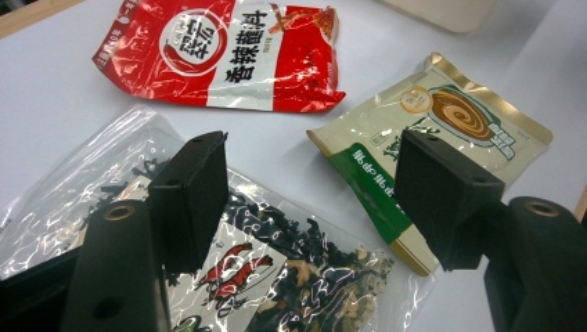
How far away does the beige-and-green pouch at 453,112 sit from the point where this was shot (inches)? No need to be exact. Just the number.
10
How far away does the point at 472,237 sit from the point where this was shot (inches)? No need to be exact. Just the number.
3
How far away does the point at 461,205 sit from the point where this was shot (inches)? No need to be exact. Just the number.
3
How far away does the point at 413,58 sit from the point where this was shot (inches)? No need to be exact. Just the number.
12
How far away does the point at 105,14 sit from the point where this was shot (inches)? No need to be exact. Just the number.
13
How far away does the point at 128,317 sit from the point where this was shot (inches)? No need to be exact. Just the number.
2
